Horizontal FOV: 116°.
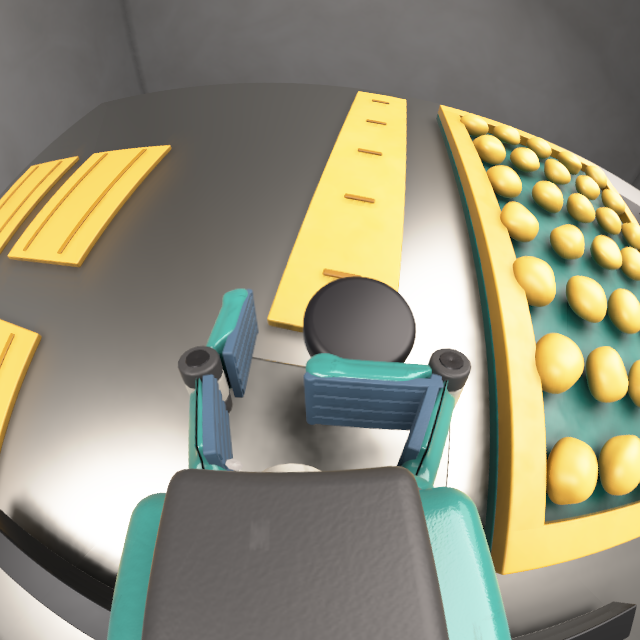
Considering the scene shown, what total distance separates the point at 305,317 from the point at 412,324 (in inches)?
1.60

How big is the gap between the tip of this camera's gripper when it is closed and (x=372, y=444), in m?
0.067

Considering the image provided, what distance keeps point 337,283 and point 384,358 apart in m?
0.036

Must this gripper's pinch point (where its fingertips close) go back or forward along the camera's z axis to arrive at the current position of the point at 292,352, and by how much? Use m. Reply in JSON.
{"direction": "forward", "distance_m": 0.081}

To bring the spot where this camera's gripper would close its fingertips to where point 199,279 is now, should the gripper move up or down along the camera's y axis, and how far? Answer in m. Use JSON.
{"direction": "up", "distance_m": 0.036}

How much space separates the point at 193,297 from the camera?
23.8cm

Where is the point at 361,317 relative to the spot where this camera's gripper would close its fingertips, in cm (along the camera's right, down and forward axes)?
(2.3, -0.4, -2.0)

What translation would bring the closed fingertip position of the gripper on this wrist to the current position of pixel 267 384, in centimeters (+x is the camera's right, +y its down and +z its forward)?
(-2.0, 3.0, 2.2)

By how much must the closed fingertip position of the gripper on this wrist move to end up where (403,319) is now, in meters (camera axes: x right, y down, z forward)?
(0.039, -0.003, -0.020)

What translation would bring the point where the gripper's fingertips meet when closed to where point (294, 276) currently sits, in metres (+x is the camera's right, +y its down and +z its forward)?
(-0.012, -0.036, 0.102)

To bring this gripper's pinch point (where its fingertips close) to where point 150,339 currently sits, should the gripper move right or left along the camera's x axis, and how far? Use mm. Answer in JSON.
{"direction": "left", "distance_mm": 122}

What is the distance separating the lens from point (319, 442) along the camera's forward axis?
14.4cm

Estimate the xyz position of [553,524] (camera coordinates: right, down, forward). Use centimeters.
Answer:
(14.5, 12.7, 12.8)

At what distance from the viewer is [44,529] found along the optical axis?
0.132 meters

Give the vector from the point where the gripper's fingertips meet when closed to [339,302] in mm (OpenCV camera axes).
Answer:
(15, -9, -17)

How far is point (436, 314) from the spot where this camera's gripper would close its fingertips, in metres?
0.142

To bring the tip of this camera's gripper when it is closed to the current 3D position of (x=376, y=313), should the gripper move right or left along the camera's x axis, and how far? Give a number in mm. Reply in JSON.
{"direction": "right", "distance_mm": 29}

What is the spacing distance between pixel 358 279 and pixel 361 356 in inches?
1.33

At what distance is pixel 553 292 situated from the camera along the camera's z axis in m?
0.207

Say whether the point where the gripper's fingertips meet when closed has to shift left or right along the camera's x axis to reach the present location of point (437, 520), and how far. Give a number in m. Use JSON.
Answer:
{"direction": "right", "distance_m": 0.028}
